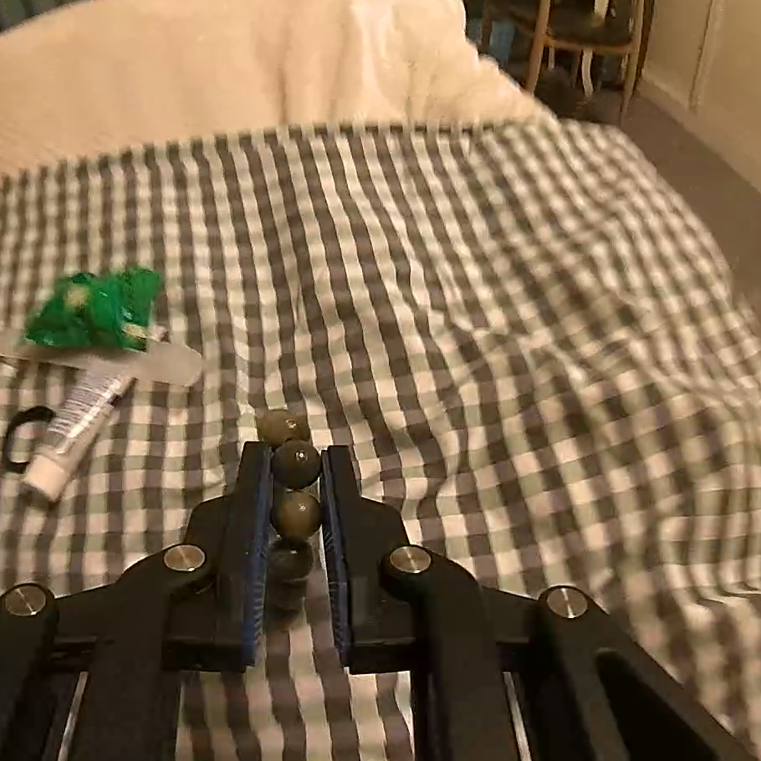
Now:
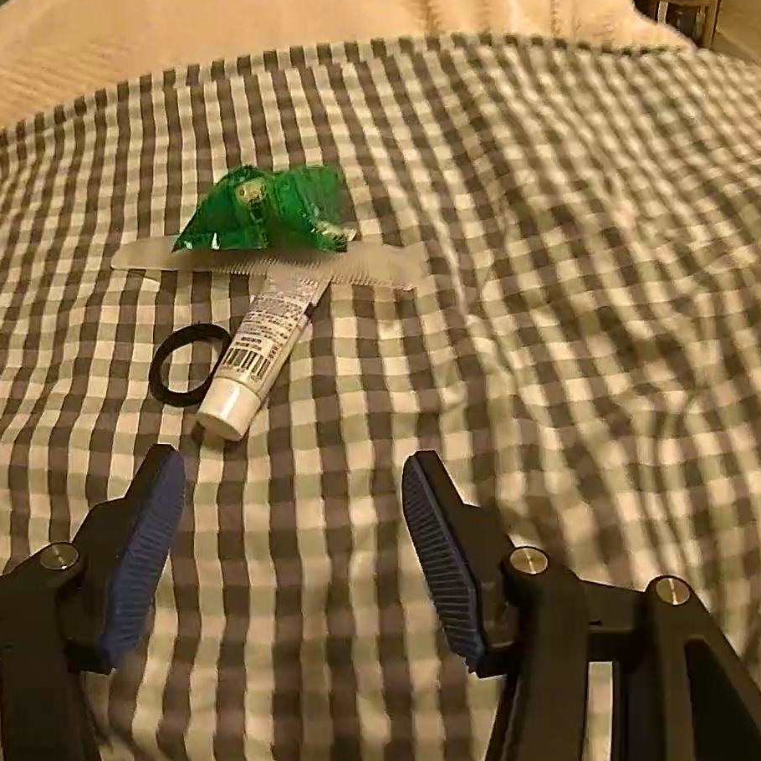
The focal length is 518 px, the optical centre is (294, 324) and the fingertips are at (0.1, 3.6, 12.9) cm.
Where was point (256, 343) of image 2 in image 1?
[67, 427]
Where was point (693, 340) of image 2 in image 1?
[450, 429]
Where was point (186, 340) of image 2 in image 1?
[28, 419]
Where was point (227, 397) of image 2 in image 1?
[42, 470]
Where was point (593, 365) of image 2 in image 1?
[350, 450]
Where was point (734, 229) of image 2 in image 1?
[537, 311]
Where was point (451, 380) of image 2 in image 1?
[214, 463]
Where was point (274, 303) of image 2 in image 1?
[86, 394]
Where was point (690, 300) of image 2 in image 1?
[456, 390]
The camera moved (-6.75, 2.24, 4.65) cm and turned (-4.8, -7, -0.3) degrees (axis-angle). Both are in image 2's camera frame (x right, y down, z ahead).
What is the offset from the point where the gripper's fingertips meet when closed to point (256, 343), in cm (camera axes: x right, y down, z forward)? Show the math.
Match in image 1: (67, 427)
Lens distortion: too large to triangulate
Depth by eye ≈ 20.5 cm
Right of the camera = (x - centre x) * depth / focal length = (256 - 294) * 20.5 / 518 = -1.5 cm
Down from the camera = (y - centre y) * depth / focal length = (343 - 324) * 20.5 / 518 = 0.8 cm
From the fingertips = (right, down, depth) - fingertips = (-1.5, 0.8, 20.5) - (0.1, 3.6, 12.9) = (-1.6, -2.8, 7.6) cm
Between the fingers? no
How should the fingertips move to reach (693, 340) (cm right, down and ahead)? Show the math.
Match in image 1: (450, 429)
Lens distortion: too large to triangulate
Depth by eye ≈ 16.5 cm
Right of the camera ≈ 16.3 cm
Down from the camera ≈ 0.7 cm
From the fingertips = (right, down, depth) - fingertips = (16.3, 0.7, 16.5) - (0.1, 3.6, 12.9) = (16.2, -2.9, 3.6) cm
Between the fingers? no
